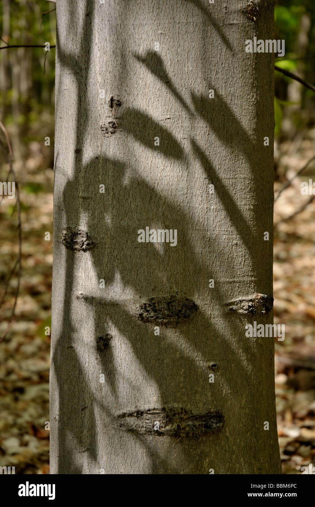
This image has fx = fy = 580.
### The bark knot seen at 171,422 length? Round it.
~0.16 m

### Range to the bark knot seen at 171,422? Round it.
~0.87 m

